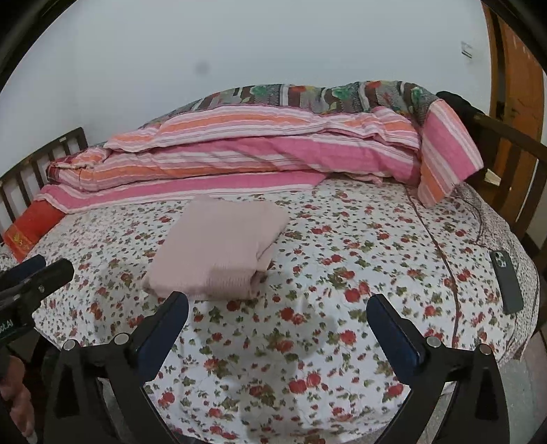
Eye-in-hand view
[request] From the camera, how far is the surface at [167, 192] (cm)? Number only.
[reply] 60.7
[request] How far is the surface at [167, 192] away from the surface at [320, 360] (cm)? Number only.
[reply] 60.6
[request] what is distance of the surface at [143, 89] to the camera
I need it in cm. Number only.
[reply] 70.3
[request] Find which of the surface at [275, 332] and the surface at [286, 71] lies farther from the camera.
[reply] surface at [286, 71]
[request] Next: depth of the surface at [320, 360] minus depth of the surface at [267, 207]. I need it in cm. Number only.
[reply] -18.7
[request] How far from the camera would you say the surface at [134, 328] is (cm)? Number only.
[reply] 25.3
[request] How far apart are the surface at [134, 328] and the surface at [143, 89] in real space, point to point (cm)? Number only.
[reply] 96.2
